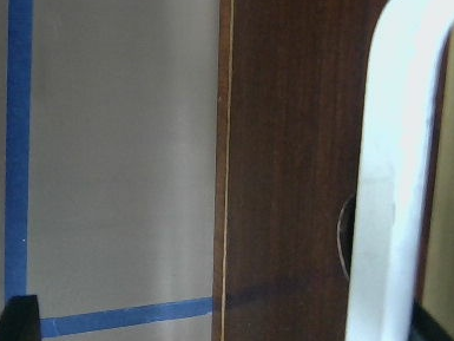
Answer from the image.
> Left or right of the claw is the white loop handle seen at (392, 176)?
right
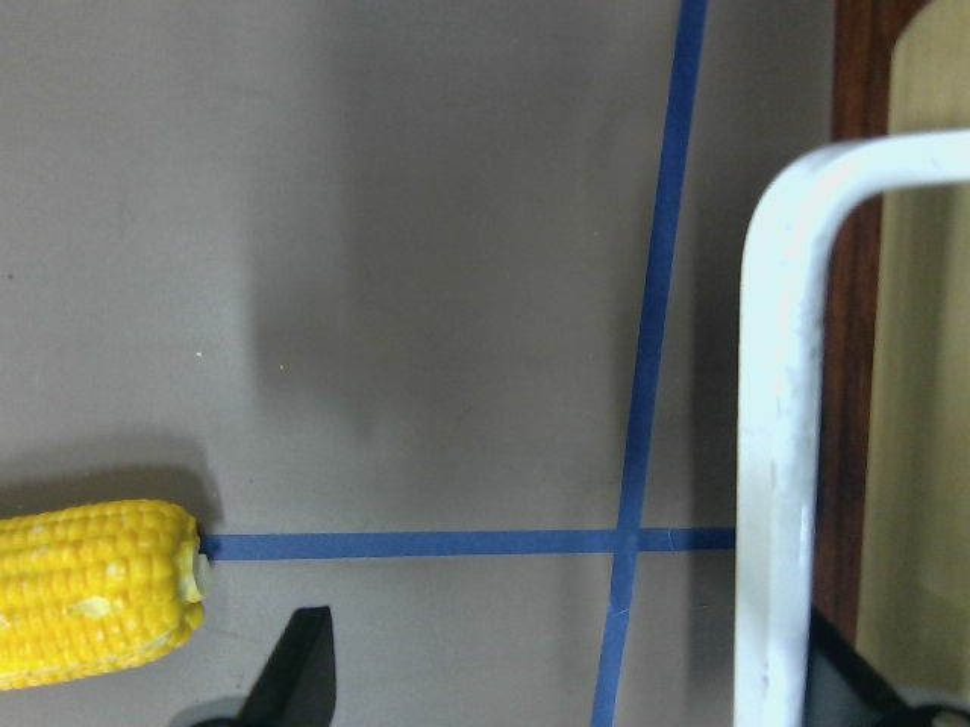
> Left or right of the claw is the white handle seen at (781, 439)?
right
